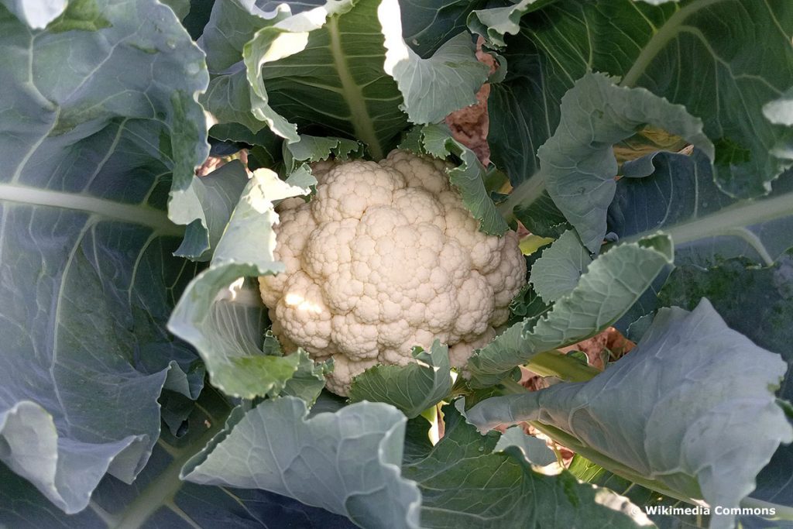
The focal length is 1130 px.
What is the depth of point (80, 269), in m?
0.69
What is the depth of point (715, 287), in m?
0.68
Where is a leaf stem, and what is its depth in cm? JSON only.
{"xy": [605, 462], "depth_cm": 70.5}
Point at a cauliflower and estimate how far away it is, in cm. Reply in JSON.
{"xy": [388, 267], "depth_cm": 70.2}
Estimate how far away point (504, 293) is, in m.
0.75
